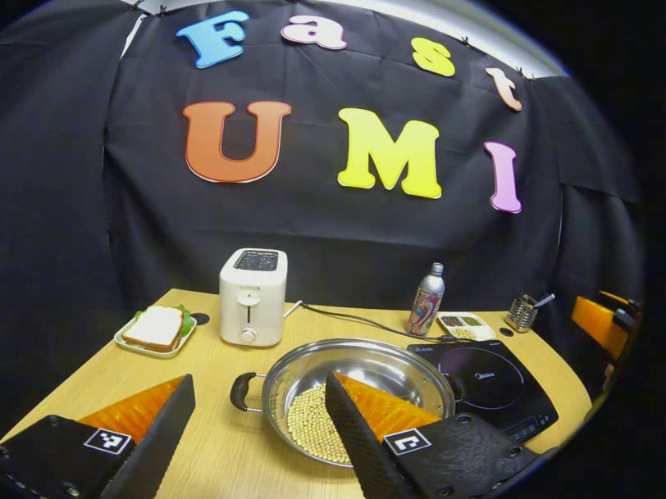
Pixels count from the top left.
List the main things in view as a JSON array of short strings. ["toaster", "sandwich on a plate", "metal pan", "bottle", "divided tray", "metal utensil holder", "induction cooker", "colourful letters", "black curtain", "gripper fingers", "table"]
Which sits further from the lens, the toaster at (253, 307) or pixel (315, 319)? Pixel (315, 319).
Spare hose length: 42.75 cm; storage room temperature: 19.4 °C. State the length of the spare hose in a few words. 42.75 cm
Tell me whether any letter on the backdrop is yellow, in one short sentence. Yes, there is a yellow letter on the backdrop.
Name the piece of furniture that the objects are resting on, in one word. Table
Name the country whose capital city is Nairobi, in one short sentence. Nairobi is the capital of Kenya.
